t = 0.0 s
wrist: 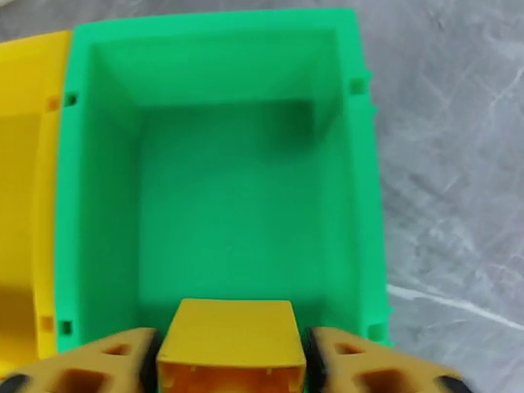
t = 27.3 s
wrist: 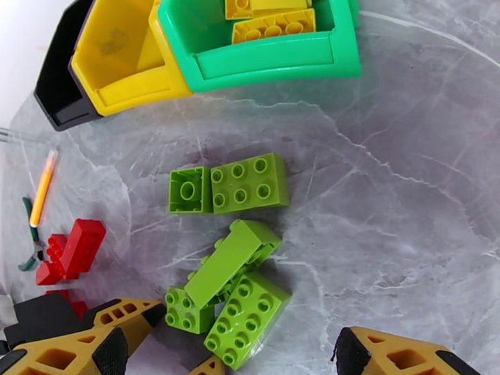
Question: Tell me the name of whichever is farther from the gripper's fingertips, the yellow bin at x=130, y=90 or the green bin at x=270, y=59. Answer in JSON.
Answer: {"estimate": "yellow bin"}

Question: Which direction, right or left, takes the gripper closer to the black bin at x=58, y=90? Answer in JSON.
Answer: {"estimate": "left"}

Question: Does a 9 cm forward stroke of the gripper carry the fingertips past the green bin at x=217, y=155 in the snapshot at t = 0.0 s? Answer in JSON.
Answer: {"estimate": false}

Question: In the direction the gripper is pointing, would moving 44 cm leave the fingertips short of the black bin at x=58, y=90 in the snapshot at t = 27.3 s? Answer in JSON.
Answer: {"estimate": false}

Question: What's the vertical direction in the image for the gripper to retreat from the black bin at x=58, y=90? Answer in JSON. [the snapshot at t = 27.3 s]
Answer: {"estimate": "down"}

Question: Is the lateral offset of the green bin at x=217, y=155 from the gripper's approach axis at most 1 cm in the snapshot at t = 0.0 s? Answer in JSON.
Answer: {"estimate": false}

